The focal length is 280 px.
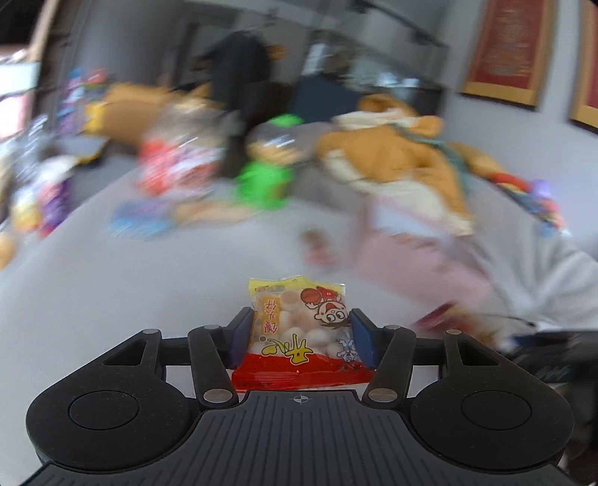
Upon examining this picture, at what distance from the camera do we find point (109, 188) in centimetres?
33.2

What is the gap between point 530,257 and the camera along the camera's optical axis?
0.757 m

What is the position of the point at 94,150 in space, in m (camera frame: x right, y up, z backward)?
(-0.632, 0.295, -0.653)

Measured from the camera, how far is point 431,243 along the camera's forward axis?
50.5 cm

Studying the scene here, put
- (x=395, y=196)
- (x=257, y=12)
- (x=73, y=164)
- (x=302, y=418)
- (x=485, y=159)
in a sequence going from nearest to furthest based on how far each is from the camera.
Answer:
(x=302, y=418) < (x=73, y=164) < (x=395, y=196) < (x=485, y=159) < (x=257, y=12)

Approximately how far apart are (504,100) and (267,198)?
157.9 centimetres

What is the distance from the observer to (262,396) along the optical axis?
0.060 m

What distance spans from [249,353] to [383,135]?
1.180 meters

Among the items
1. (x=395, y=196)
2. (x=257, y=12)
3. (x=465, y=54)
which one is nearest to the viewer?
(x=395, y=196)

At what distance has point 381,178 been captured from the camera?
103.6cm

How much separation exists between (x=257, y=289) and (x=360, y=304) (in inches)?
6.94

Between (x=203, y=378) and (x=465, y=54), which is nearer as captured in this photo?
(x=203, y=378)

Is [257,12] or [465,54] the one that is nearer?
[465,54]

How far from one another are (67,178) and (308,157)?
3.918 feet

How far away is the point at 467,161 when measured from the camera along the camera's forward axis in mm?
1110

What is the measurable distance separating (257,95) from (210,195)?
3.817 ft

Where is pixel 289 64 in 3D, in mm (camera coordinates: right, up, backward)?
(-167, 3014, -3937)

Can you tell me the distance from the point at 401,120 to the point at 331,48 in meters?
0.701

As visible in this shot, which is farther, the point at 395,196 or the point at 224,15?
the point at 224,15

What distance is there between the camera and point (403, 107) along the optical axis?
1352 millimetres

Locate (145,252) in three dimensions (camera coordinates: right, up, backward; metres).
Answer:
(-0.155, -0.006, -0.251)

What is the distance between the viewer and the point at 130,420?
0.046 meters

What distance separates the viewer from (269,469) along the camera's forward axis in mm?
39
